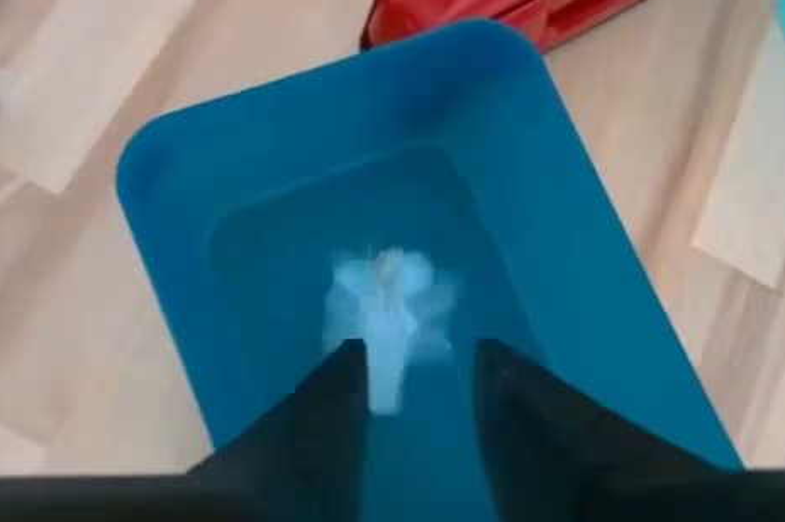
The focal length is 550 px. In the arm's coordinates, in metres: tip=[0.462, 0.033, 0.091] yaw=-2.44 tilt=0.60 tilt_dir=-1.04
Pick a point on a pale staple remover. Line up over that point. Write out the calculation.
Pale staple remover: at (385, 312)
Going straight down, the gripper lands at: (369, 377)
Offset right in the image ≈ 0.006 m
Offset up in the image ≈ 0.024 m
Image right, in the arm's axes = (cos(yaw), sin(yaw)) = (cos(-2.44), sin(-2.44)) = (-0.764, -0.645)
Image up, in the arm's axes = (-sin(yaw), cos(yaw)) = (0.645, -0.764)
Move = offset right × image right + offset up × image up = 0.006 × (-0.764, -0.645) + 0.024 × (0.645, -0.764) = (0.011, -0.022) m
Goal = tip + move = (0.462, 0.033) + (0.011, -0.022) = (0.473, 0.011) m
Distance to move = √(0.011² + (-0.022)²) = 0.025 m
Already lined up (within 0.02 m)? 0.025 ≥ 0.02, so no
